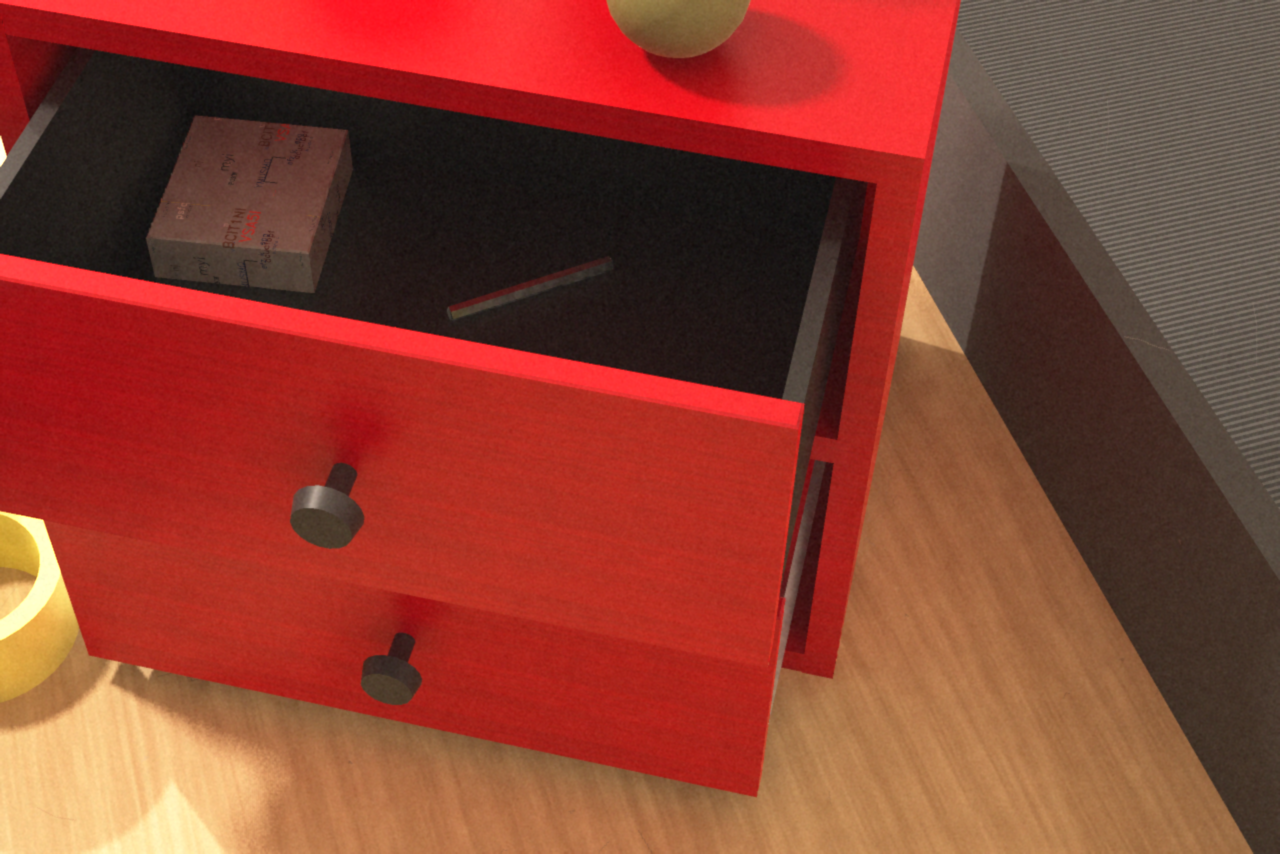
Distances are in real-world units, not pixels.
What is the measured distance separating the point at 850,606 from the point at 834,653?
0.052 meters

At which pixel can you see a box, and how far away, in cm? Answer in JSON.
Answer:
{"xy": [251, 204], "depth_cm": 90.9}

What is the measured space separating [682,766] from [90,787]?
11.23 inches

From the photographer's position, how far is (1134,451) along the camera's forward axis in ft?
3.178

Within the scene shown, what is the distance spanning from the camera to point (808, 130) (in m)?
0.744

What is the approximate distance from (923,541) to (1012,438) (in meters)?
0.092

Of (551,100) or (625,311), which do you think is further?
(625,311)

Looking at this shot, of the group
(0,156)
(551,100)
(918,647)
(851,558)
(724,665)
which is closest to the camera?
(551,100)

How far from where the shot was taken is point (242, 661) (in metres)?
0.951

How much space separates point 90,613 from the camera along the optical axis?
3.113 feet

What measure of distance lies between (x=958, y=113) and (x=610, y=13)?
0.374 meters

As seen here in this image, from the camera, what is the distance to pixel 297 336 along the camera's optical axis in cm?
69.6

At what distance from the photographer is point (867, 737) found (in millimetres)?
981

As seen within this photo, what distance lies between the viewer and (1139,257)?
2.458 m

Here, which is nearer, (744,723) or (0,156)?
(744,723)

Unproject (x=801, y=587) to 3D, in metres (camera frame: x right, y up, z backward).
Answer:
(0.083, -0.082, -1.019)

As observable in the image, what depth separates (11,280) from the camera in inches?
27.94

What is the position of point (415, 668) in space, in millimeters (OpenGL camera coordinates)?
(-100, -108, -883)
